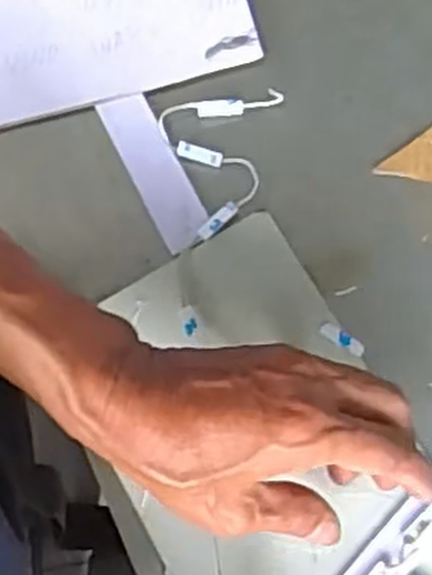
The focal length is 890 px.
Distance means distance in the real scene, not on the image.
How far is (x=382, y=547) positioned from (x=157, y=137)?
0.250m

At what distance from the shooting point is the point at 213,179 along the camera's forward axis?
0.511 metres

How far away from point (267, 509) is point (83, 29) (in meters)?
0.298

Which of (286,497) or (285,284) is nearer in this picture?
(286,497)

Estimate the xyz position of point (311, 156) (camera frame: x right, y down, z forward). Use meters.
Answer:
(0.055, -0.075, 0.507)

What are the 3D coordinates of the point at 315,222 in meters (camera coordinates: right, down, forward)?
(0.056, -0.037, 0.499)

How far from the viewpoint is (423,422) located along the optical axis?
474 mm

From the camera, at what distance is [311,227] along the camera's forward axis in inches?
19.64

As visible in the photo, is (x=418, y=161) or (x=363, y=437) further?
(x=418, y=161)

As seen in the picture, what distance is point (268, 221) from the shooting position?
49.7cm

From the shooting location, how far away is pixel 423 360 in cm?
48.0

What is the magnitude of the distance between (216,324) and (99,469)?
0.313 feet

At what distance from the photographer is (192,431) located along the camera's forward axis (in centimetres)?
37.4

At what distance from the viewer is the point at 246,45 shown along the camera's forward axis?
0.517 m

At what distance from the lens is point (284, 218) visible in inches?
19.72

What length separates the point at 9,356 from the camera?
0.369 meters

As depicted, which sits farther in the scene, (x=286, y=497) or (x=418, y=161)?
(x=418, y=161)

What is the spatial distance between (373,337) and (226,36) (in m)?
0.195

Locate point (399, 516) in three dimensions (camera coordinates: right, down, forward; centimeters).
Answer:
(9.0, 11.1, 45.1)

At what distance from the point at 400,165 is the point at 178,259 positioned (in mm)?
136

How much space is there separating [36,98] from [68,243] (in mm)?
90
